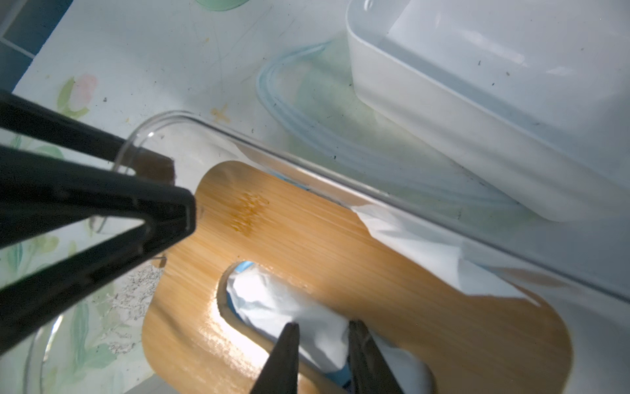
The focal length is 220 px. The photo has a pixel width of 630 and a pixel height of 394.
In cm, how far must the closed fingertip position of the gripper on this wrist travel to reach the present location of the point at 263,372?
3.3

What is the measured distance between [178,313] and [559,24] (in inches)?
12.01

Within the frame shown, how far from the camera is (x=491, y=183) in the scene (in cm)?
15.5

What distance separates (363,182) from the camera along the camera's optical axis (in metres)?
0.176

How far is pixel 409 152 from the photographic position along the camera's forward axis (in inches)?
6.77

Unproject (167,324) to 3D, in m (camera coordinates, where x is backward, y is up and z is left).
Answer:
(-0.114, -0.058, 0.078)

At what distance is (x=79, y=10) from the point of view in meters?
0.286

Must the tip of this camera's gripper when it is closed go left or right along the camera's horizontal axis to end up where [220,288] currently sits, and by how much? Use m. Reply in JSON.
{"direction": "left", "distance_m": 0.051}

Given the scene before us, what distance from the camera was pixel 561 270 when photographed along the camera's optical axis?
0.139 metres

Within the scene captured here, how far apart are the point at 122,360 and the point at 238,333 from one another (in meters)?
0.182

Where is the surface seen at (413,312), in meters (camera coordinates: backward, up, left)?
(-0.101, -0.046, -0.044)

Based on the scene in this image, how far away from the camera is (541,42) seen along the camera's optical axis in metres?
0.161

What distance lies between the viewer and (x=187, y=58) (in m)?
0.236

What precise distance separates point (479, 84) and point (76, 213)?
0.237 meters

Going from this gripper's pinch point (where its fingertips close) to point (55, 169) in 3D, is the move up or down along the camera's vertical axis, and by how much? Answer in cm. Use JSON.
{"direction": "up", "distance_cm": 6.0}

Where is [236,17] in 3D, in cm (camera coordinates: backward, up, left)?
(-23.1, 18.1, 8.5)

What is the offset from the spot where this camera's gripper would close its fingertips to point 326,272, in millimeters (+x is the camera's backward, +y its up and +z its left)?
(-14, 19, -4)

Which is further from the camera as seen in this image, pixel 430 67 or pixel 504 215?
pixel 430 67

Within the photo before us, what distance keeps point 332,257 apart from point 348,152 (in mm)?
100

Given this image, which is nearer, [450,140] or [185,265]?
[185,265]

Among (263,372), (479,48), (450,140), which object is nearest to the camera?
(263,372)

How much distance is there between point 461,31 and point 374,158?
0.116 m

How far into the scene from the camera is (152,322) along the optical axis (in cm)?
11.5

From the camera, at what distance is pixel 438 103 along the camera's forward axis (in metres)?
0.124

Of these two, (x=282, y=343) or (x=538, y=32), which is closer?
(x=282, y=343)

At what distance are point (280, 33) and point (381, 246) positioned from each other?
0.217m

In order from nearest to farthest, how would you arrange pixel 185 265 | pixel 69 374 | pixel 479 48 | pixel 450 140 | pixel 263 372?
pixel 263 372 < pixel 185 265 < pixel 450 140 < pixel 479 48 < pixel 69 374
